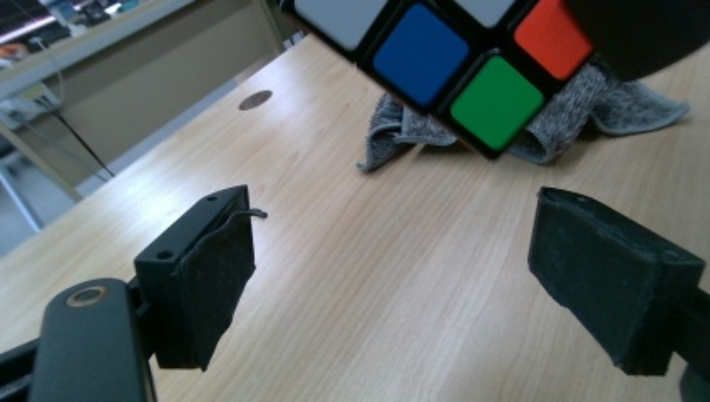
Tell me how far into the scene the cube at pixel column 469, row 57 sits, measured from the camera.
about 90 mm
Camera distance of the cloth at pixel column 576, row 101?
about 224 mm
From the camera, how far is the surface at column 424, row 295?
about 193 mm
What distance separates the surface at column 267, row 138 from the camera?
about 388 mm
